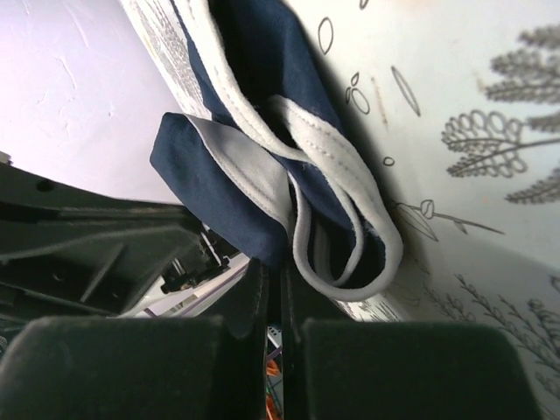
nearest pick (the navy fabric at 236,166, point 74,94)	navy fabric at 236,166
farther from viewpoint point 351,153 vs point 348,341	point 351,153
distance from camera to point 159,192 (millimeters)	753
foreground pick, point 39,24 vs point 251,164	point 251,164
